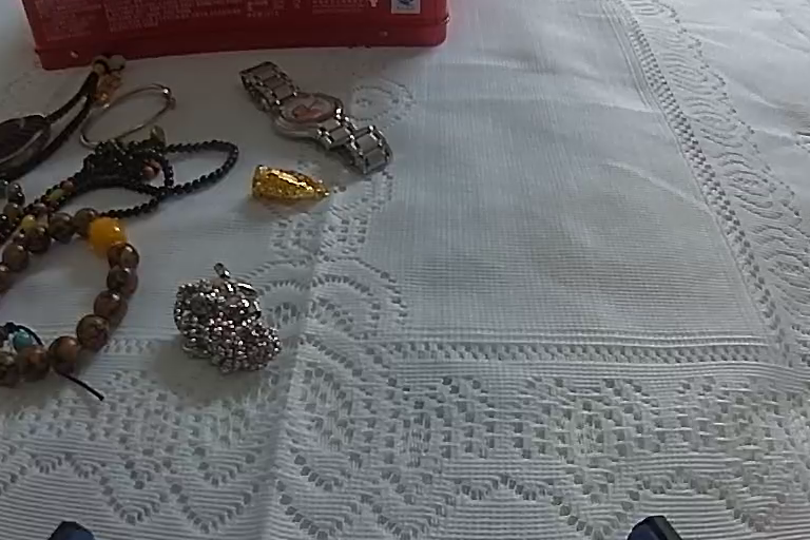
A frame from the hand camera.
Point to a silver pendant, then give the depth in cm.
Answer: column 227, row 328, 19 cm
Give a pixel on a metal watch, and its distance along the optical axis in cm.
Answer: column 319, row 117, 26 cm
